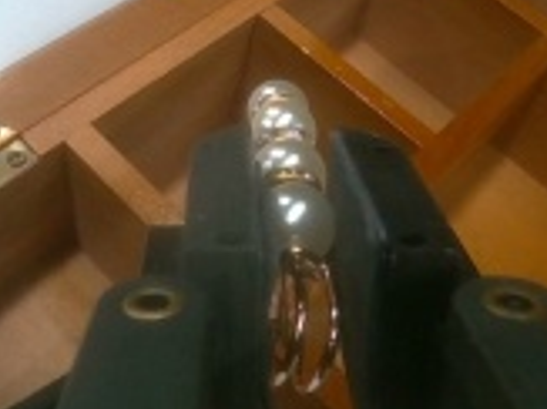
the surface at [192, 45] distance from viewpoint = 7.1 inches
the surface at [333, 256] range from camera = 3.7 inches
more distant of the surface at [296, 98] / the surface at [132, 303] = The surface at [296, 98]
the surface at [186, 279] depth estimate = 3.1 inches
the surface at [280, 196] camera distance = 3.7 inches
